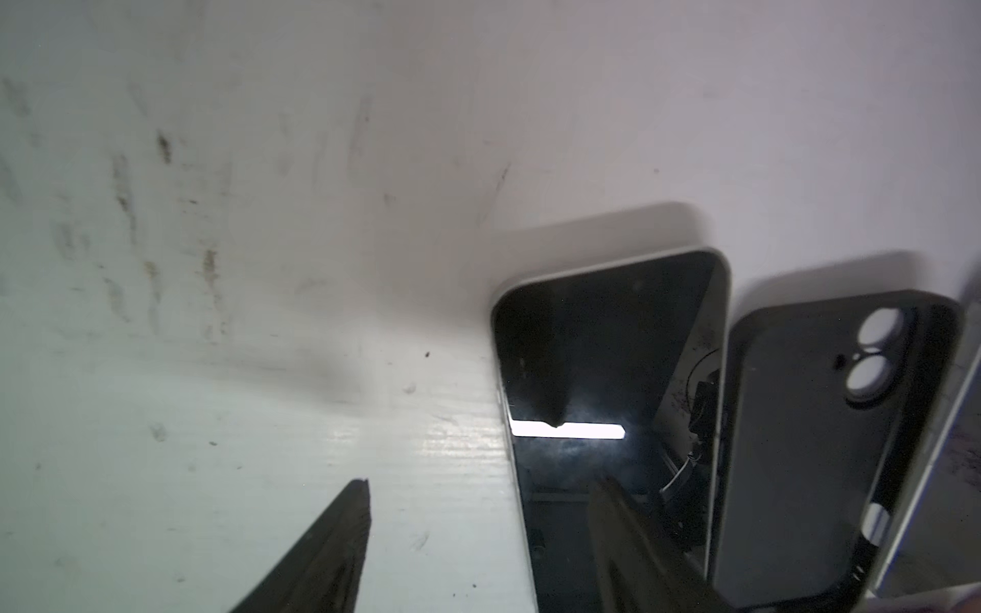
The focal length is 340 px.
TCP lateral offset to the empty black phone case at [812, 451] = Right 124 mm
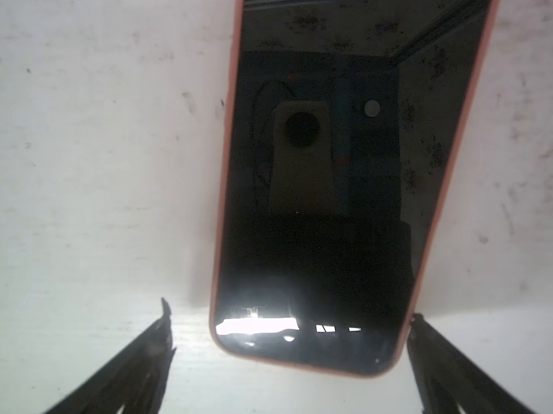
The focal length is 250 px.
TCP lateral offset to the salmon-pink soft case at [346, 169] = Right 20 mm
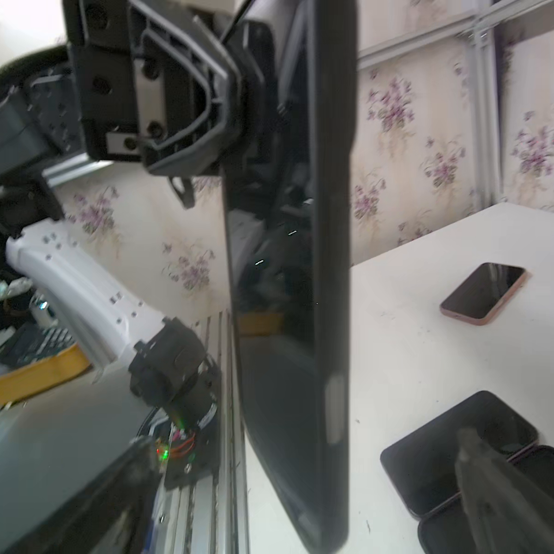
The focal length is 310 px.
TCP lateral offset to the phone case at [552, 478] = Right 217 mm
